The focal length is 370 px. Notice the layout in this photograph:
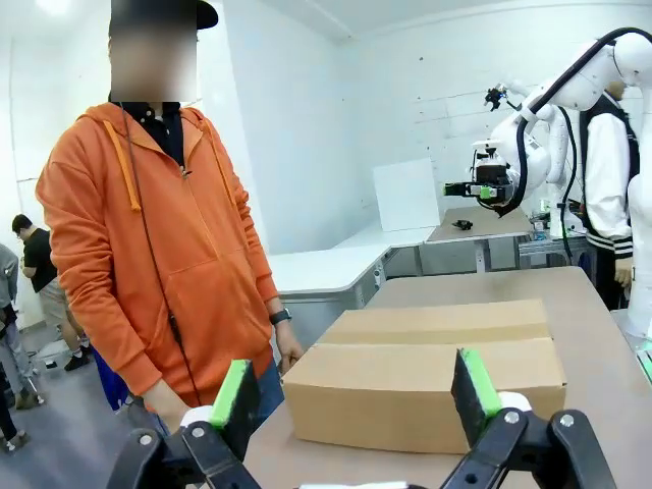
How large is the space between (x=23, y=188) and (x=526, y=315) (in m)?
4.353

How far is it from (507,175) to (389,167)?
1.466m

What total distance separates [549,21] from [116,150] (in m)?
3.181

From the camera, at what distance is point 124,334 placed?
478mm

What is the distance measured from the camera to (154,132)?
55.2cm

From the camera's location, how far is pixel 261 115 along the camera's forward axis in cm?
212.2

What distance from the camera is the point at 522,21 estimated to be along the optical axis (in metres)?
2.260

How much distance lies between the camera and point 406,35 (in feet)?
8.679

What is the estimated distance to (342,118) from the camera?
3.009m

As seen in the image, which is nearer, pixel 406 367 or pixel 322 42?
pixel 406 367

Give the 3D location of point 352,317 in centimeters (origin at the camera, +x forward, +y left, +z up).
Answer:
(62.0, -4.6, -11.4)

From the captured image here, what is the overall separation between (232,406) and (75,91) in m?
4.474

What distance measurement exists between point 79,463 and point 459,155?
3344 millimetres

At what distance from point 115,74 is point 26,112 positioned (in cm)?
400.9

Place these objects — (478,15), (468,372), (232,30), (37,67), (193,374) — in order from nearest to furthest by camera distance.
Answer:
(468,372) < (193,374) < (232,30) < (478,15) < (37,67)

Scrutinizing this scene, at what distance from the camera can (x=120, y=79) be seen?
456 millimetres

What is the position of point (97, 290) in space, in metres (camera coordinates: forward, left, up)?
(0.472, 0.338, -0.060)

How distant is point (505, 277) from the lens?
91.7cm

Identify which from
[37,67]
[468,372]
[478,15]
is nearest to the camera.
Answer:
[468,372]

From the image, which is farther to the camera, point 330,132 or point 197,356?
point 330,132

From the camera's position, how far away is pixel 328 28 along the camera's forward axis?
2565 millimetres

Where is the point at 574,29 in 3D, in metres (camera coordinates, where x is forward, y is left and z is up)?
(2.103, -2.002, 1.783)

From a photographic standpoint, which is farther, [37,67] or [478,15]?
[37,67]
